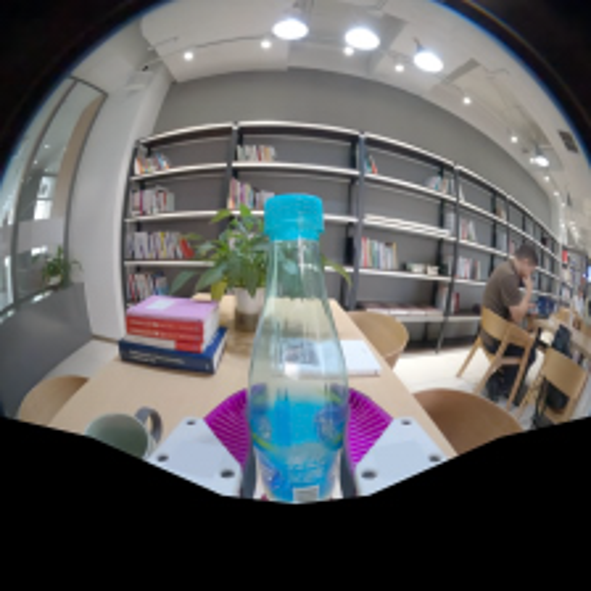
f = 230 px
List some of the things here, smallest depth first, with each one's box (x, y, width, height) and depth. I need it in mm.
1. blue book: [119, 327, 108, 48], 417 mm
2. white notebook: [340, 340, 40, 35], 519 mm
3. wooden chair: [348, 311, 61, 56], 894 mm
4. red book: [179, 237, 16, 22], 1887 mm
5. bookshelf: [121, 121, 441, 227], 1939 mm

